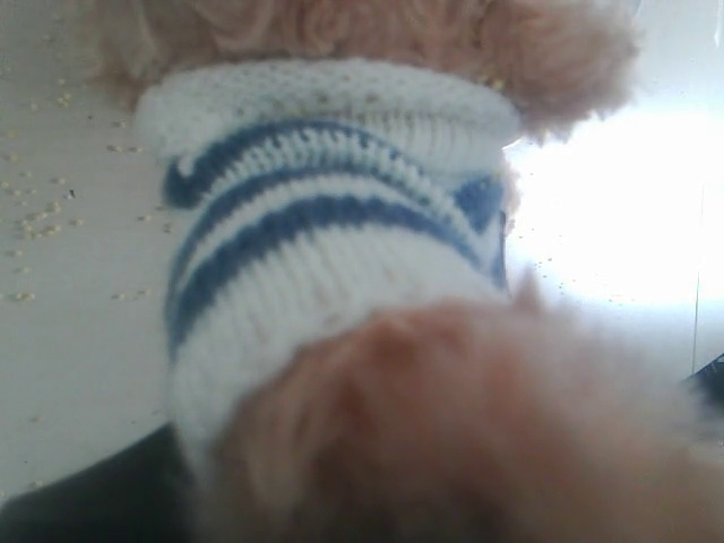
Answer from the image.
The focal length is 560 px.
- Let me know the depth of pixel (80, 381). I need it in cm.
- About 19.3 cm.
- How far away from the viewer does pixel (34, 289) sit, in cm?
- About 18.1 cm.
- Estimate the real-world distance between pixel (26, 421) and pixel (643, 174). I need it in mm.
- About 628 mm.
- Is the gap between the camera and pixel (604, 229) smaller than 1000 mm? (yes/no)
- Yes.
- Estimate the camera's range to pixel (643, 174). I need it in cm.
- About 62.6 cm.
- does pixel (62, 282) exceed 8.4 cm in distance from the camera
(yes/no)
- Yes.
